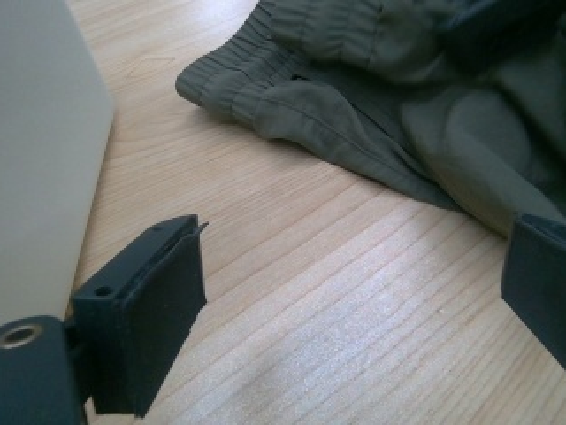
The camera sees the spot at pixel <236, 340> at a depth of 14.3 cm.
Along the camera's viewing axis, the spot at pixel <22, 312> is 12.0 cm out.
The scene depth at the spot at pixel <443, 158> is 15.6 cm.
From the spot at pixel <499, 193> to the spot at pixel <236, 340> it is 11.0 cm.
The spot at pixel <481, 399> lies at roughly 12.2 cm from the camera.
The estimated depth of the spot at pixel <241, 208> from the camera is 17.8 cm.
Between the spot at pixel <181, 293> and the spot at pixel <499, 193>, the lens is nearest to the spot at pixel <181, 293>.
Taking depth into account, the spot at pixel <241, 208> and the spot at pixel <181, 293> are 9.4 cm apart.
